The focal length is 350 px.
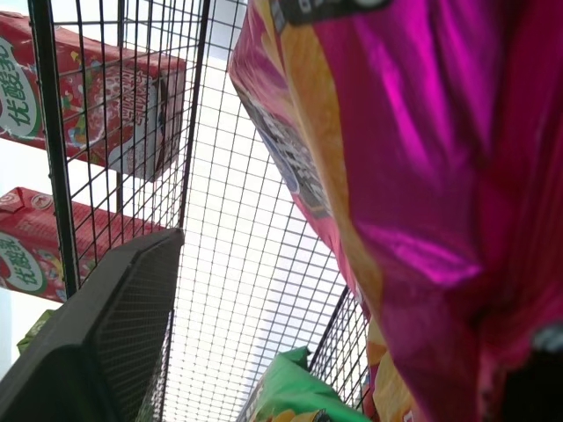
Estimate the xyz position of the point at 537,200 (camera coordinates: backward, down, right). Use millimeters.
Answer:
(-43, -1, 33)

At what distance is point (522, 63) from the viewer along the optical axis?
0.135 feet

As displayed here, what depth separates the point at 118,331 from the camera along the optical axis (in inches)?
2.49

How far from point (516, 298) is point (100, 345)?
0.211ft

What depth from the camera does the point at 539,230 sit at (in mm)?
43

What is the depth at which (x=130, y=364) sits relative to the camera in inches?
2.67

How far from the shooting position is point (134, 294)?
70mm

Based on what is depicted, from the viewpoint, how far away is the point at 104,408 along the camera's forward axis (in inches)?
2.38

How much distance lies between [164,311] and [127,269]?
0.023 meters

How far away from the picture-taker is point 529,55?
0.040 metres

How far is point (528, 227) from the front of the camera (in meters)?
0.045

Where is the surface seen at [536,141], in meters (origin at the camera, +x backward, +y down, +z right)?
(-0.042, -0.009, 0.032)

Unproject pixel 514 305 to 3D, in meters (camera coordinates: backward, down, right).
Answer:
(-0.048, 0.013, 0.033)

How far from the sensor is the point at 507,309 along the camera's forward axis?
0.049 meters

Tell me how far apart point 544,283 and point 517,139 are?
18 millimetres
